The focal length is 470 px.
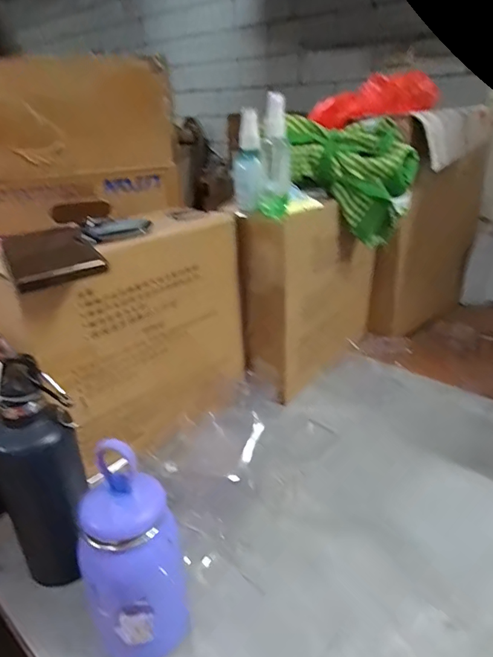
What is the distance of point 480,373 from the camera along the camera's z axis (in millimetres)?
800

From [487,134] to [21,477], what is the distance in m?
0.975

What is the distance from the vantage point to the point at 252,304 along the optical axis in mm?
670

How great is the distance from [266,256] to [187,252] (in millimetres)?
111

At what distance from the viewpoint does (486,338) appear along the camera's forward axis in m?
0.819

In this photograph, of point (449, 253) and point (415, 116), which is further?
point (449, 253)

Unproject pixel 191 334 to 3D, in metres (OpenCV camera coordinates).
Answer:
(-0.070, 0.007, 0.598)

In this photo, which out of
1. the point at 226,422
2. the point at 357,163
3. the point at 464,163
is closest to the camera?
the point at 226,422

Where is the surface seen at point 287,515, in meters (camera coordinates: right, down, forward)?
(0.044, 0.201, 0.498)

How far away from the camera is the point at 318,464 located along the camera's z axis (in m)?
0.572

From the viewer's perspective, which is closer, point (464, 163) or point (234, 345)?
point (234, 345)

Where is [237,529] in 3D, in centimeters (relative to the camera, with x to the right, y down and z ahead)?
(-0.9, 20.8, 48.1)

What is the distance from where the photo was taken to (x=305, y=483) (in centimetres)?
54.3

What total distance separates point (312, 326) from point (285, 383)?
94mm

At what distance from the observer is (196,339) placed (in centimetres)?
60.7

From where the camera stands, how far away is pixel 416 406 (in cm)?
67.2

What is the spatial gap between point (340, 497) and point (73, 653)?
0.296 metres

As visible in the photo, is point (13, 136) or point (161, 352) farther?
point (13, 136)

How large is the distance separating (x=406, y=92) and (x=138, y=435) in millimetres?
670

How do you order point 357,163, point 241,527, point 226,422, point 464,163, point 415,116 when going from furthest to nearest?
1. point 464,163
2. point 415,116
3. point 357,163
4. point 226,422
5. point 241,527

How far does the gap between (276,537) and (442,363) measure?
50.1cm

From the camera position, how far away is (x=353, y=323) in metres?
0.805

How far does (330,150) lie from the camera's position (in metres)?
0.654
